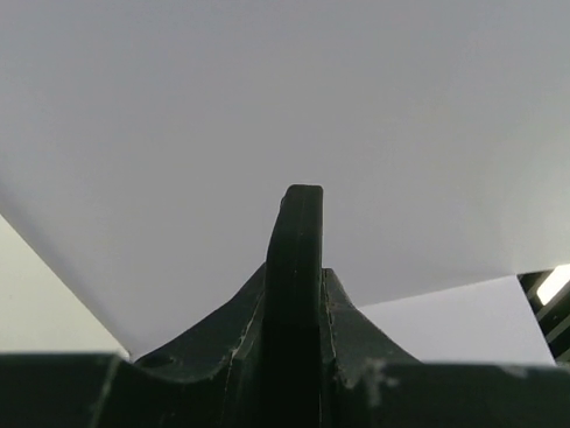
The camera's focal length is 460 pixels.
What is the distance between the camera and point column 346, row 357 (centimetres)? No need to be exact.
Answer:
8cm.
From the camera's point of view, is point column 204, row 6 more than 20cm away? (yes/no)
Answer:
Yes.
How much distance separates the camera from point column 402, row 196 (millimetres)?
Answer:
744mm.
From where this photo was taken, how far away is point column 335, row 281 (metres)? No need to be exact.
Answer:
0.12m.
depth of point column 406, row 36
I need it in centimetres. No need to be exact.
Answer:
50cm.
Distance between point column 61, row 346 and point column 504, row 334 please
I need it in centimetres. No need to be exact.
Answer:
91cm.
